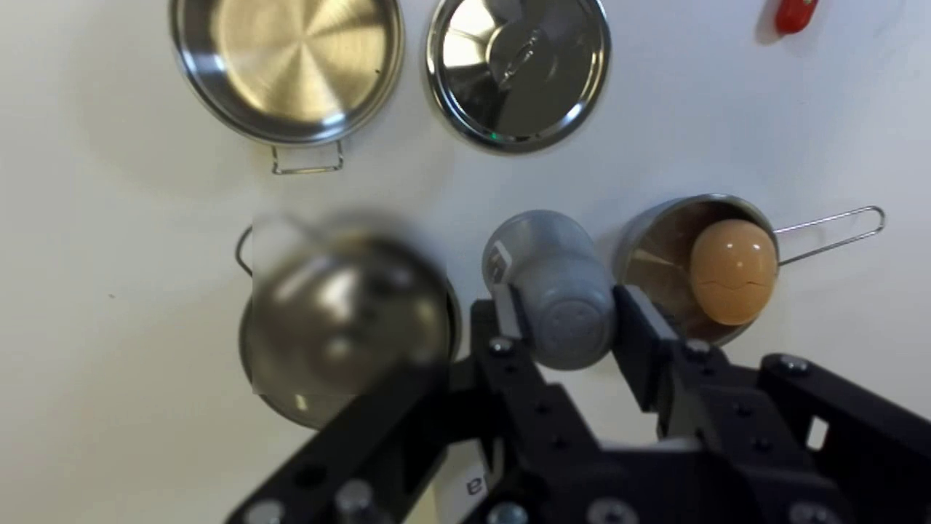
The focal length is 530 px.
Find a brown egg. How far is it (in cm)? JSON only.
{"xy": [734, 270], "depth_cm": 28.9}
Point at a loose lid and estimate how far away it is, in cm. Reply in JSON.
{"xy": [518, 73], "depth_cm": 28.2}
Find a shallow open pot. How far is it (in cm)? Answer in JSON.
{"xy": [297, 65], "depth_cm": 25.5}
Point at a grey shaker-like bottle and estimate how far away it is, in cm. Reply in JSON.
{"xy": [542, 243], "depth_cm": 17.4}
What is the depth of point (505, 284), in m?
0.169
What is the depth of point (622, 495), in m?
0.075
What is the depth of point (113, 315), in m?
0.294
